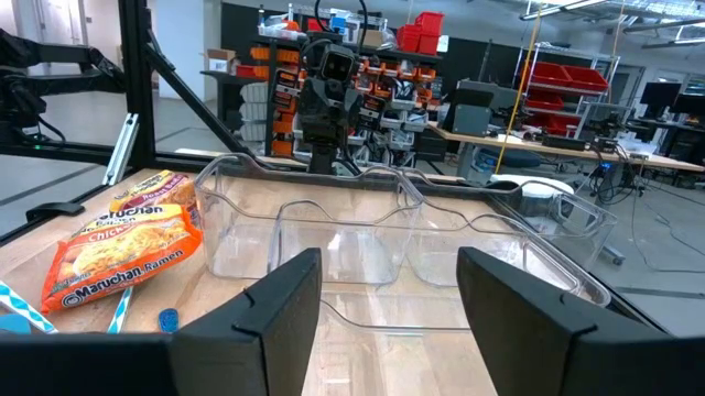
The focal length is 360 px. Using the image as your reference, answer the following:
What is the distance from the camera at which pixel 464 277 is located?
0.10 meters

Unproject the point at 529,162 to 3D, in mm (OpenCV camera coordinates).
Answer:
(1366, -282, 2777)

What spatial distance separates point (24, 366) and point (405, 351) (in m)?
0.33

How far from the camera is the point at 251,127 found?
2.73 m

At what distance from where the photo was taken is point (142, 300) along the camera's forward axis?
0.35 m

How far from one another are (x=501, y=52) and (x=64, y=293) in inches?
160.12

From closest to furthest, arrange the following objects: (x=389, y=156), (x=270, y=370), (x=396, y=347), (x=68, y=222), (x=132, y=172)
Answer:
1. (x=270, y=370)
2. (x=396, y=347)
3. (x=68, y=222)
4. (x=132, y=172)
5. (x=389, y=156)

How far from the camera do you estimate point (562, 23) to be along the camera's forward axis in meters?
4.04

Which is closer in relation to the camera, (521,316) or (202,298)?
(521,316)

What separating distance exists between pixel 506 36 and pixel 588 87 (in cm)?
120.8

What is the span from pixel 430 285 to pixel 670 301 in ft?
7.66

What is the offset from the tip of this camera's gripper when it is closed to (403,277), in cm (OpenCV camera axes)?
(5.1, 8.1, 33.8)

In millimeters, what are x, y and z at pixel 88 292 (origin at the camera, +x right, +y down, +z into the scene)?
(-247, 87, 327)

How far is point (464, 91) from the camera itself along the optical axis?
220.4 cm

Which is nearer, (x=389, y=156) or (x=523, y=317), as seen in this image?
(x=523, y=317)

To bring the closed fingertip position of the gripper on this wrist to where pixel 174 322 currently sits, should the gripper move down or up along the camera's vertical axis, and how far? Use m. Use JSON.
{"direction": "down", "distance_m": 0.095}

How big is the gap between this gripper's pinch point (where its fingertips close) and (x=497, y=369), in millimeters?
41

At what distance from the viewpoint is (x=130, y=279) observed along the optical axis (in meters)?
0.35

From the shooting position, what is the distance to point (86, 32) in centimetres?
388.7

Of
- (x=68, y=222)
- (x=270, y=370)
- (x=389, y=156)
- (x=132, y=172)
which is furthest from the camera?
(x=389, y=156)

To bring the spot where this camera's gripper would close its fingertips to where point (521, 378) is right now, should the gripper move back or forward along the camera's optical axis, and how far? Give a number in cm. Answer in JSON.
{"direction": "back", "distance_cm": 3.6}

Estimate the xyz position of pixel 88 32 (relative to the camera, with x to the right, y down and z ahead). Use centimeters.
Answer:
(-295.6, -184.3, 391.4)

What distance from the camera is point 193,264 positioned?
0.41 m

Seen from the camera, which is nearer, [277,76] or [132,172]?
[132,172]

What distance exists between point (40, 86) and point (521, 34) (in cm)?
432.5

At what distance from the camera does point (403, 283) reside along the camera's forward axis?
1.422ft

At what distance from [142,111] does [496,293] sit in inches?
30.46
